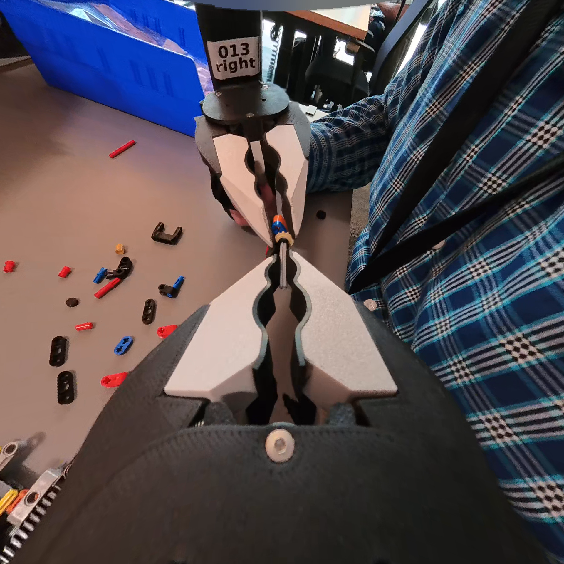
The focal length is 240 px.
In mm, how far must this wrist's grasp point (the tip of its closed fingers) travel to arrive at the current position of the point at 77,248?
216

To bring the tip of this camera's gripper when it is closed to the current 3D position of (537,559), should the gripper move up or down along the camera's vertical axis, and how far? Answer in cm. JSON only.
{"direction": "down", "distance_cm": 6.1}

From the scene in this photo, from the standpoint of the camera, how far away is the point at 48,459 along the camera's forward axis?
0.148m

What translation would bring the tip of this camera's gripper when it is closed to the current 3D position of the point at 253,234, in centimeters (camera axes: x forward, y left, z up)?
(13.5, 3.5, 4.2)

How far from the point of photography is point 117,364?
7.24 inches

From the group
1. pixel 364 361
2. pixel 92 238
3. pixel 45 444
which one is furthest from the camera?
pixel 92 238

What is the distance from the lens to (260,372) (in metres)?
0.071

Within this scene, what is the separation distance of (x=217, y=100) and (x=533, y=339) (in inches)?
10.53

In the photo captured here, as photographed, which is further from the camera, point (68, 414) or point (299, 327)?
point (68, 414)

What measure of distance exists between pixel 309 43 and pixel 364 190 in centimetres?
184.4

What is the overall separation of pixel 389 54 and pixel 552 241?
2072mm

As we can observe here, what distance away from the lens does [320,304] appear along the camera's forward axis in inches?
3.69

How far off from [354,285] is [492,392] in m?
0.143

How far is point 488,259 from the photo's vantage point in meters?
0.127

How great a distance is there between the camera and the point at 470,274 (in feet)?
0.438

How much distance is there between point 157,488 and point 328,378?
0.144ft

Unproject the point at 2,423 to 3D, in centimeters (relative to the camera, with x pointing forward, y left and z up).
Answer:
(15.3, 18.0, -9.1)

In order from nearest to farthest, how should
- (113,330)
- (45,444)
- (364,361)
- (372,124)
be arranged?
(364,361) → (45,444) → (113,330) → (372,124)

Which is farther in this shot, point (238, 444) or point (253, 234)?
point (253, 234)

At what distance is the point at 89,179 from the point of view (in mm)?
285

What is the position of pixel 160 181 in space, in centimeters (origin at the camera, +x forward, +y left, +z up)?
(30.6, 15.8, 12.9)

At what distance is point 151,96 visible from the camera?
0.339m

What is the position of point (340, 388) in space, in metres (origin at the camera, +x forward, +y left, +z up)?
(0.064, -0.016, -0.029)

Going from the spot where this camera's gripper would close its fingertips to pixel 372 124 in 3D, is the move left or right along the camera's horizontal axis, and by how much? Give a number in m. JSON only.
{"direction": "right", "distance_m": 0.123}

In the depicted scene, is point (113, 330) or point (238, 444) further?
point (113, 330)

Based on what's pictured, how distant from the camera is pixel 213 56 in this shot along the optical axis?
0.598 ft

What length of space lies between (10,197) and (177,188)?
163mm
